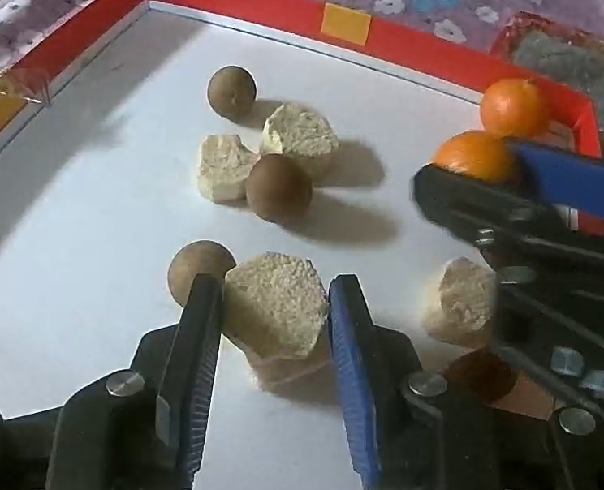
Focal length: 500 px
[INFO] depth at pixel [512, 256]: 11cm.
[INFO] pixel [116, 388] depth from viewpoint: 8cm.
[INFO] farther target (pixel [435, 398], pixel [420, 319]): Pixel [420, 319].
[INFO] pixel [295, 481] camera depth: 14cm.
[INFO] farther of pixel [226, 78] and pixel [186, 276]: Pixel [226, 78].
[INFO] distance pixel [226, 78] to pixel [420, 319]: 13cm.
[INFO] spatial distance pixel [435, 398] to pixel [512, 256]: 4cm.
